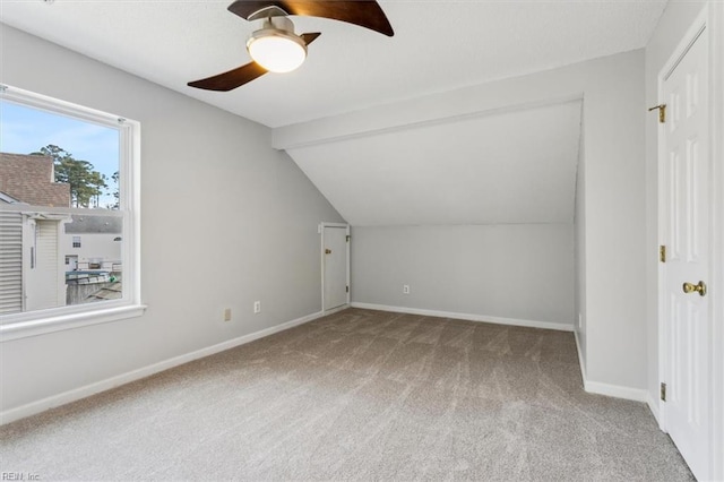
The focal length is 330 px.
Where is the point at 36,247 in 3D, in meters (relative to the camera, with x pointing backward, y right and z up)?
(-2.29, -2.23, -0.04)

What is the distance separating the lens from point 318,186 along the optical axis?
4.73 metres

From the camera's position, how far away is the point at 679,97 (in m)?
1.78

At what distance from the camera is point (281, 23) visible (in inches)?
62.6

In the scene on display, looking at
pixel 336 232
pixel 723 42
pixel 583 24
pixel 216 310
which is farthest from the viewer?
pixel 336 232

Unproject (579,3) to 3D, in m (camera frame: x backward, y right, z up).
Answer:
(-1.87, 1.22, 1.33)

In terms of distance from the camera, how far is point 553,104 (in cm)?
274

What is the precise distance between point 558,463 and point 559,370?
1361mm

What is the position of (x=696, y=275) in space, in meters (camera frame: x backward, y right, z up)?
(-1.56, 1.56, -0.16)

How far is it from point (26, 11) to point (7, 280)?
164 cm

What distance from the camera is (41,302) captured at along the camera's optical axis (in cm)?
231

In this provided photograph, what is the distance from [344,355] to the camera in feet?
10.8

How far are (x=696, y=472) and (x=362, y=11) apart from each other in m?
2.57

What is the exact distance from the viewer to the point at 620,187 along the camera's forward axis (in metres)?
2.33

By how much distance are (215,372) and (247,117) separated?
102 inches

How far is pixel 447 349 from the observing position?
11.4 feet

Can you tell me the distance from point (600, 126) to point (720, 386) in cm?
179

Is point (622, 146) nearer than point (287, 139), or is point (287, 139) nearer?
point (622, 146)

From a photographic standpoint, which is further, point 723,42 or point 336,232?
point 336,232

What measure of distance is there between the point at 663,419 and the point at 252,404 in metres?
2.55

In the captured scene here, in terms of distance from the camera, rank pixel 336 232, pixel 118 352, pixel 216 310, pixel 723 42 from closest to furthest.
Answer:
pixel 723 42, pixel 118 352, pixel 216 310, pixel 336 232

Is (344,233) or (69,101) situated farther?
(344,233)

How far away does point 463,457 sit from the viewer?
5.70 ft
